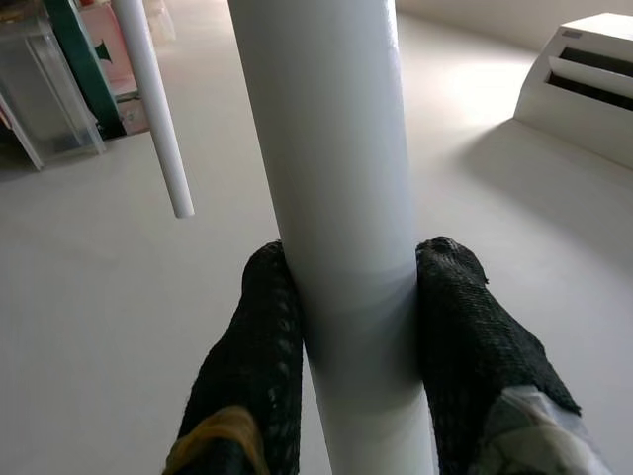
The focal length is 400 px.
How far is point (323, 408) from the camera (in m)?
0.095
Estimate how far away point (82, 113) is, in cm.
90.0
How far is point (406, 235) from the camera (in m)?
0.073
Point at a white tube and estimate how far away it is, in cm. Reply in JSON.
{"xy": [321, 63], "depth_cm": 5.9}
